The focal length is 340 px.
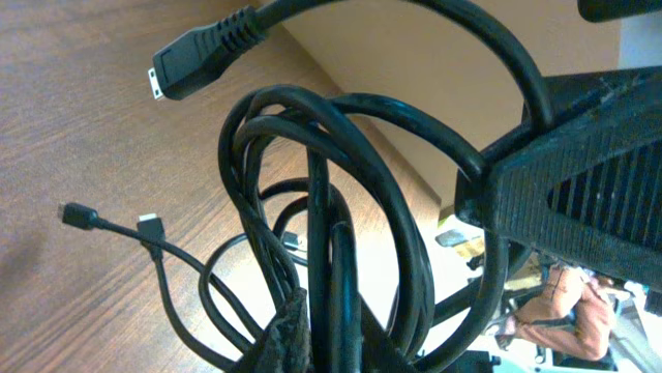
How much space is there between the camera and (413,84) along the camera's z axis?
77.1 centimetres

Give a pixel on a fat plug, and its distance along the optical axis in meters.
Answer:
(197, 60), 0.111 meters

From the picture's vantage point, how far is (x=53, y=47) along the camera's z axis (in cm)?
41.0

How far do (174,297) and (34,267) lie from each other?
0.124m

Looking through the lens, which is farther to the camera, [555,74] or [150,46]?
[555,74]

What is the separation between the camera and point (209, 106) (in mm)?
527

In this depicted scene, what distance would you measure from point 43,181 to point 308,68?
0.573 m

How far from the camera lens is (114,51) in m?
0.462

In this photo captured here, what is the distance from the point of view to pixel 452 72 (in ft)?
2.383

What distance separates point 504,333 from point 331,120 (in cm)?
280.8

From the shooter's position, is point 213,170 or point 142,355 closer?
point 142,355

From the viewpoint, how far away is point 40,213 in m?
0.320

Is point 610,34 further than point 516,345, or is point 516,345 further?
point 516,345

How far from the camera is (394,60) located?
0.760 metres

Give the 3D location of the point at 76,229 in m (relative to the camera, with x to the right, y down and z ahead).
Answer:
(-0.256, 0.042, 0.332)

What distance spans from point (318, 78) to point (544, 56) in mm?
468

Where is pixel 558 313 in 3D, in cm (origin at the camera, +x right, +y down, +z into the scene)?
(144.8, 80.5, 212.5)

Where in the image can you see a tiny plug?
(78, 216)

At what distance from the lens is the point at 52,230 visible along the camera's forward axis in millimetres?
320
